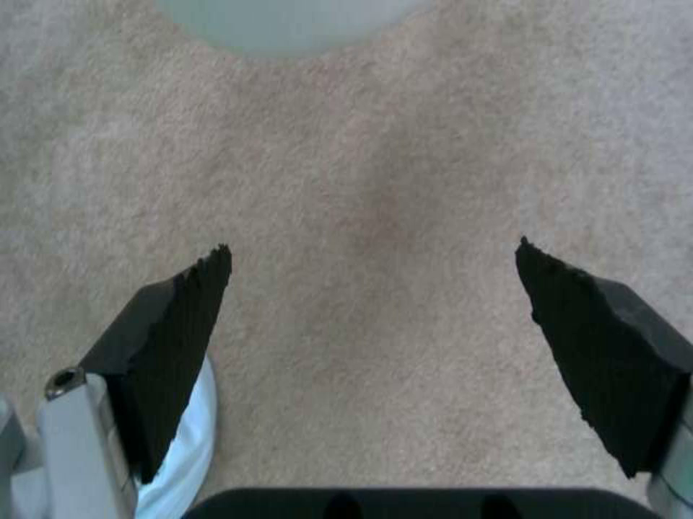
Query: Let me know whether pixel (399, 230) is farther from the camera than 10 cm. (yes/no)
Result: Yes.
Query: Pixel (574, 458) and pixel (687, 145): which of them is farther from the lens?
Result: pixel (687, 145)
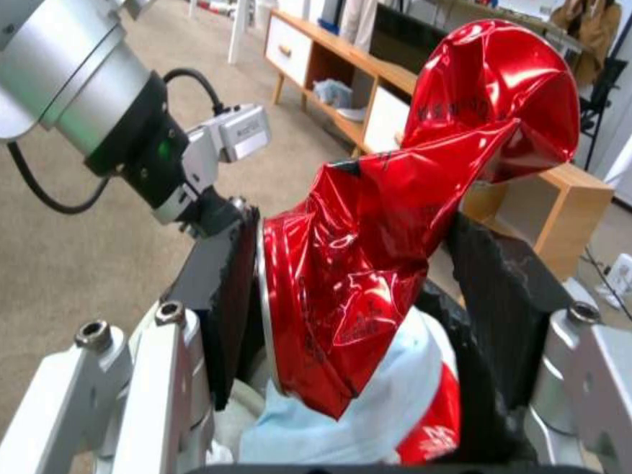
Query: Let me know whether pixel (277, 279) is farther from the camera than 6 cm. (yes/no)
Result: Yes.
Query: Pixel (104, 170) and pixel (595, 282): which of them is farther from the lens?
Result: pixel (595, 282)
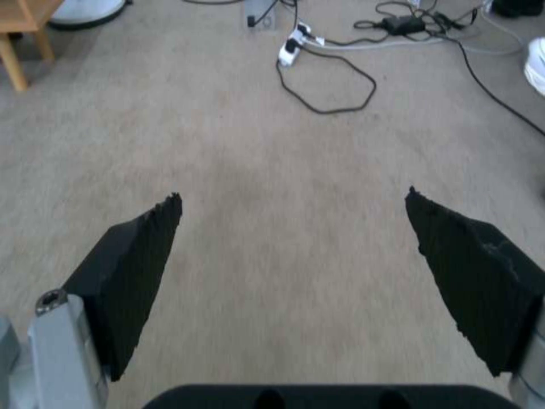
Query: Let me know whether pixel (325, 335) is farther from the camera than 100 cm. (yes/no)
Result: No.
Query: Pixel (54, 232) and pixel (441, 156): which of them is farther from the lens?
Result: pixel (441, 156)
